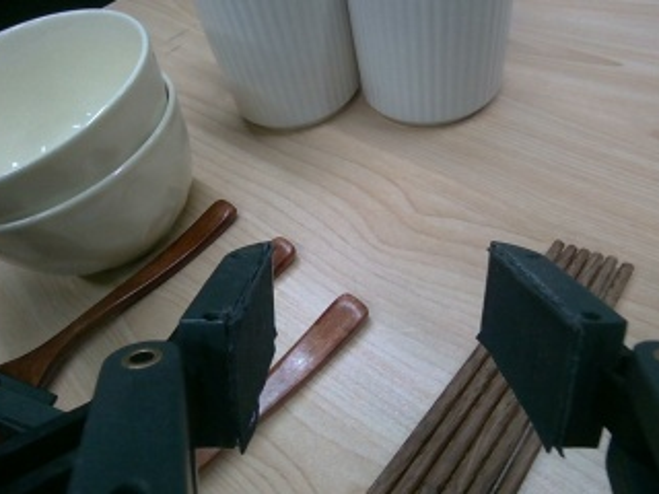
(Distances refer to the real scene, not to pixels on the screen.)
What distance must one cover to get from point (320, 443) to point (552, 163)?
17.4cm

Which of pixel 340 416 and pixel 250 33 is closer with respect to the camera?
pixel 340 416

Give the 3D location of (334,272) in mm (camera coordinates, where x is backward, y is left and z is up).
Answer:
(-209, -3, -12)

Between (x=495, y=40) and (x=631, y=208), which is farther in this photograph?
(x=495, y=40)

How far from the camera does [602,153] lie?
0.221 m

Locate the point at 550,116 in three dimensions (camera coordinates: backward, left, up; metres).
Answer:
(-0.244, -0.123, 0.073)

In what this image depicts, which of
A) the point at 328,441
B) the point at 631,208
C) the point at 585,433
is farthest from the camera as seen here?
the point at 631,208

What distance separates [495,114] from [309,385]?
7.26 inches

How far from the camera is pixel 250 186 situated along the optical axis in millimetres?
258

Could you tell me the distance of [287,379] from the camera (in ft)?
0.589

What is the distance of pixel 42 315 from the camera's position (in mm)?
230

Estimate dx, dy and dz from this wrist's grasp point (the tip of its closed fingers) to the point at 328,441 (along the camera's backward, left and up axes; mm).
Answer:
(-51, 12, -64)

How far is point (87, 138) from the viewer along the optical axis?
0.544ft

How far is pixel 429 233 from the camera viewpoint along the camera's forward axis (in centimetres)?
21.1

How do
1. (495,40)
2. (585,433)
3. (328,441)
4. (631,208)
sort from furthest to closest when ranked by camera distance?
1. (495,40)
2. (631,208)
3. (328,441)
4. (585,433)

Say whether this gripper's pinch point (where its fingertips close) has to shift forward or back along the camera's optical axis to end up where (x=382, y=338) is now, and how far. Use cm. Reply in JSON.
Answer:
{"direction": "forward", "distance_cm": 7.1}

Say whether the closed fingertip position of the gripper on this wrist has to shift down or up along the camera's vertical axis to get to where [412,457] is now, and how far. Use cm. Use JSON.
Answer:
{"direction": "down", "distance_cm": 6.5}

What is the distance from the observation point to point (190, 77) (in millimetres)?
351

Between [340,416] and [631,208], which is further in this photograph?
[631,208]

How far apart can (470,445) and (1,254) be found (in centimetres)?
20.0

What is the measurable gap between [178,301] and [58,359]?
55mm

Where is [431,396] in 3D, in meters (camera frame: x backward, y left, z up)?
(-0.165, -0.038, -0.056)

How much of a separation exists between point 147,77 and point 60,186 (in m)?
0.056

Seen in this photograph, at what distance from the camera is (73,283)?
23.9 centimetres

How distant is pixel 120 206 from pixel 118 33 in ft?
0.295

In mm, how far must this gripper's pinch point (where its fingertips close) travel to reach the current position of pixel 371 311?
83

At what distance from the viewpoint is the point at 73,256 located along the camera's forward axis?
20.0 cm
